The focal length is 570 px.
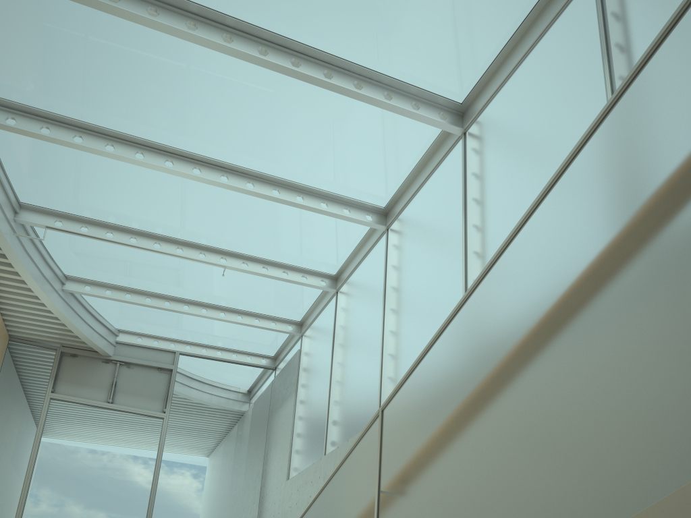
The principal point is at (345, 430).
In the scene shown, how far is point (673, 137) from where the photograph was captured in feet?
3.98

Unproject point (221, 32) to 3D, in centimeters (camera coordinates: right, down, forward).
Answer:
(-104, -336, 483)

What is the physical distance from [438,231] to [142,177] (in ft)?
11.6

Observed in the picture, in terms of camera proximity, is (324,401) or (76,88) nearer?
(76,88)

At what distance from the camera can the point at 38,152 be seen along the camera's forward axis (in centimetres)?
630

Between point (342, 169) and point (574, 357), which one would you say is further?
point (342, 169)

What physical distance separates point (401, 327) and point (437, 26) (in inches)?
106

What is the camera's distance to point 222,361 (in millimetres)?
11333

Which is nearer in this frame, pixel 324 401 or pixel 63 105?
pixel 63 105

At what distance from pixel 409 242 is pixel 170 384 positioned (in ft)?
19.8

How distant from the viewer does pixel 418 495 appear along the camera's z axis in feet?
6.45

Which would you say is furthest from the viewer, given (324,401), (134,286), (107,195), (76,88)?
(134,286)

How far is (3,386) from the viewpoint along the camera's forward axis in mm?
9695

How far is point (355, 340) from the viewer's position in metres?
7.57

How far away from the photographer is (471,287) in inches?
73.5

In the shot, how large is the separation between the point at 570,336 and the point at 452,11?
463 centimetres

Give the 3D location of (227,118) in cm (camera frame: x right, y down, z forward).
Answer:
(-120, -317, 581)

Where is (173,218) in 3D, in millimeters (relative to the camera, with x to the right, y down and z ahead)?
(-2225, -2733, 7399)

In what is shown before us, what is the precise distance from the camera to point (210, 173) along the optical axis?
6.41m

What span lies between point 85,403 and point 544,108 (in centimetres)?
857

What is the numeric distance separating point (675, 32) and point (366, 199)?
6.08m

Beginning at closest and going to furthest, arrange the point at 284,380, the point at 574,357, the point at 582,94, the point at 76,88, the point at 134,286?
the point at 574,357 → the point at 582,94 → the point at 76,88 → the point at 134,286 → the point at 284,380

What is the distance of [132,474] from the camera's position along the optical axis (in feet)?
33.1
